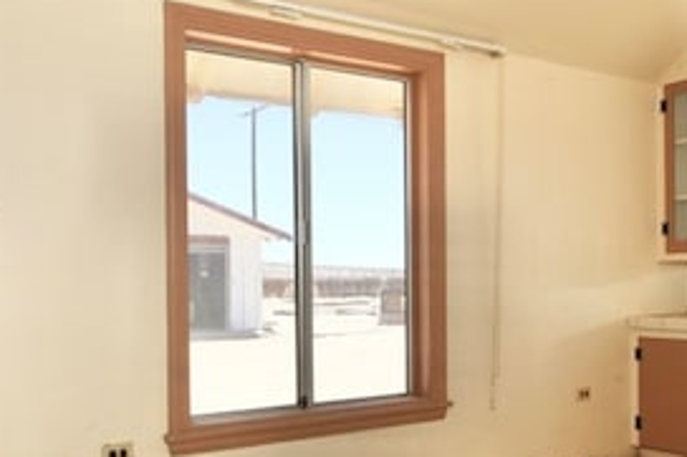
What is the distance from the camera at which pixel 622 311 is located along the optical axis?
4.14 meters

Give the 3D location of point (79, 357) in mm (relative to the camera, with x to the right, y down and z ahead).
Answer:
(-940, 460, 2372)

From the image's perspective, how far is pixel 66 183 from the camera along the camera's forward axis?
2.41 meters

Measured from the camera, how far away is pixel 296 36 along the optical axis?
3025mm

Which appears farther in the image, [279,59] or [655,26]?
[655,26]

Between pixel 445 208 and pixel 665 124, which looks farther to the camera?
pixel 665 124

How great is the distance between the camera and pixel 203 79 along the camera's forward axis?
116 inches

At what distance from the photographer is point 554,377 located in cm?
378

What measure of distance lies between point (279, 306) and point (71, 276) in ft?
3.14

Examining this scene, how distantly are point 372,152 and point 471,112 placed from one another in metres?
0.57

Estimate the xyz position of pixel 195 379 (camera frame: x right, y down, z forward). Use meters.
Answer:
(-0.61, 0.62, 2.75)

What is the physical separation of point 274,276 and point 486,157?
4.26ft

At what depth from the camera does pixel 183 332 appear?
2590 mm

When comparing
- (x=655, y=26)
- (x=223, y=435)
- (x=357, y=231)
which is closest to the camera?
(x=223, y=435)

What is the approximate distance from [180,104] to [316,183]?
77 centimetres

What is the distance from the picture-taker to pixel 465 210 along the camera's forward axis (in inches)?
138

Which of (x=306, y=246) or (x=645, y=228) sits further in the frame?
(x=645, y=228)

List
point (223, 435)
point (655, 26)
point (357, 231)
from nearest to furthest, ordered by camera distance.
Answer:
point (223, 435), point (357, 231), point (655, 26)

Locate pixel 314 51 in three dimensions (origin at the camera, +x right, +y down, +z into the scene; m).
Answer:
(-0.14, -0.75, 3.10)

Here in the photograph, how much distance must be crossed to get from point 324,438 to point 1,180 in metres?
1.65

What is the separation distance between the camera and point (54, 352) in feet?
7.62

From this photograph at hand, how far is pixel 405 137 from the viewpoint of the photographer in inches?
137

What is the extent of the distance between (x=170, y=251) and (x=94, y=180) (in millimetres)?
372
